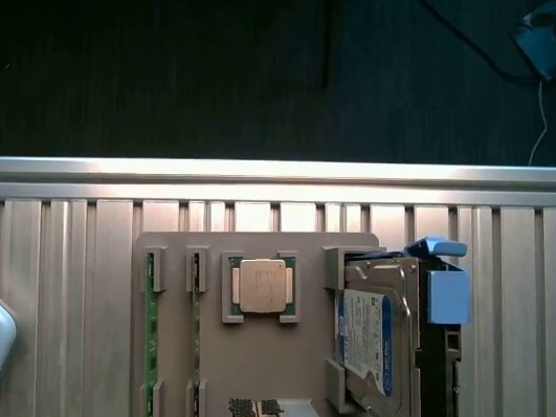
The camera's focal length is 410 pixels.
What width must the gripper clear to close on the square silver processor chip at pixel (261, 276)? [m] 0.037 metres
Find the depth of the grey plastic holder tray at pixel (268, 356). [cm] 34.7 centimetres
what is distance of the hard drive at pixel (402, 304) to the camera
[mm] 217 millimetres
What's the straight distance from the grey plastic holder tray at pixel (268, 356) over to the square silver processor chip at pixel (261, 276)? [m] 0.070 metres
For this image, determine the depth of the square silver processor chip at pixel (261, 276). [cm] 33.6 centimetres
